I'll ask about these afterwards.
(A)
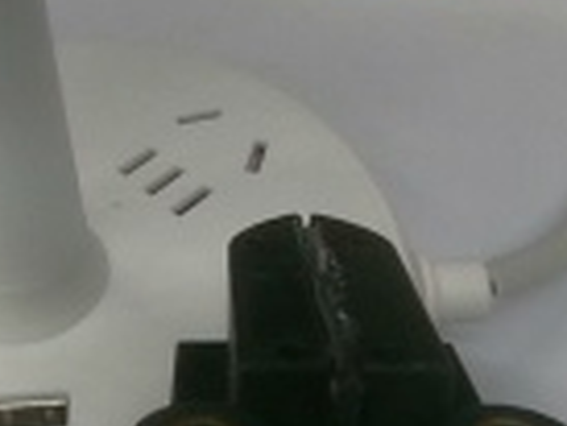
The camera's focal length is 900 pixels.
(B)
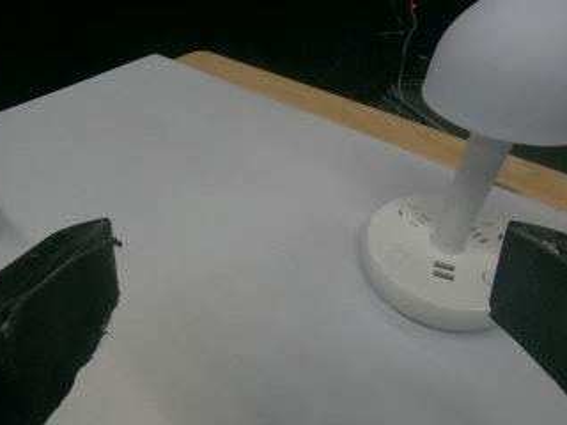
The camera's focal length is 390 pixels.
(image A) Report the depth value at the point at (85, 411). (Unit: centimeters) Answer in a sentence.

From where the picture was taken, the point at (85, 411) is about 12 cm away.

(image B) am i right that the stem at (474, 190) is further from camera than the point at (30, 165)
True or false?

false

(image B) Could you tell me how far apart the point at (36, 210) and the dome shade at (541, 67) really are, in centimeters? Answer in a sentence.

The dome shade at (541, 67) lies at a distance from the point at (36, 210) of about 39 cm.

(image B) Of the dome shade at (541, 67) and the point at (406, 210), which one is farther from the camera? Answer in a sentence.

Of the point at (406, 210) and the dome shade at (541, 67), the one sitting further away is the point at (406, 210).

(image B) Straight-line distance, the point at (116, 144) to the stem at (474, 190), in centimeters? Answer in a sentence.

A straight line from the point at (116, 144) to the stem at (474, 190) would be 37 cm long.

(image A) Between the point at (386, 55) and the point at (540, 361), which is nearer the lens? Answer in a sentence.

For the point at (540, 361) versus the point at (386, 55), closer to the camera is the point at (540, 361).

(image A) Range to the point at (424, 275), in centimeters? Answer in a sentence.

The depth of the point at (424, 275) is 15 cm.

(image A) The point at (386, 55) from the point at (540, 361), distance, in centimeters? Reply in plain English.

Straight-line distance, the point at (386, 55) to the point at (540, 361): 9 cm.

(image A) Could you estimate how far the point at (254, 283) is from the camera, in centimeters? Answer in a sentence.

The distance from the camera to the point at (254, 283) is 9 cm.

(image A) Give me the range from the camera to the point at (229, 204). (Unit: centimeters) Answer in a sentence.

The point at (229, 204) appears at a camera distance of 14 cm.

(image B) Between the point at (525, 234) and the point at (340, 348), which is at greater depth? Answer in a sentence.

Of the pair the point at (525, 234) and the point at (340, 348), the one farther out is the point at (340, 348).

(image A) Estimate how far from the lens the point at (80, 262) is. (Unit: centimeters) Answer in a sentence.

The distance between the lens and the point at (80, 262) is 12 cm.

